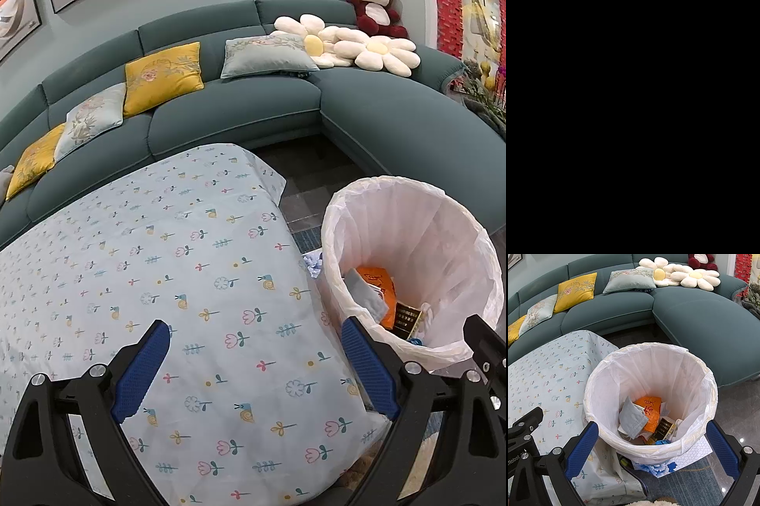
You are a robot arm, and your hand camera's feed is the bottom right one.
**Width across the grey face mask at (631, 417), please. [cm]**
It measures about 7.3 centimetres.

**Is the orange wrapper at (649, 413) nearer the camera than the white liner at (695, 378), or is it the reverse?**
The white liner is nearer.

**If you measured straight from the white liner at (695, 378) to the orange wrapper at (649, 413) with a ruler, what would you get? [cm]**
Roughly 15.1 centimetres.

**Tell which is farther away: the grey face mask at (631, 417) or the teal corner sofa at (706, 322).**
My answer is the teal corner sofa.

